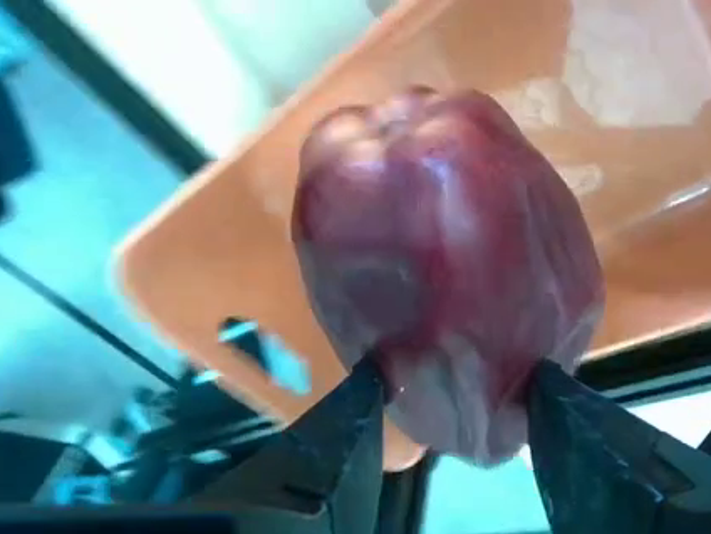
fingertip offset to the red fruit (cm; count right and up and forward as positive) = (-0.6, +3.1, -0.7)
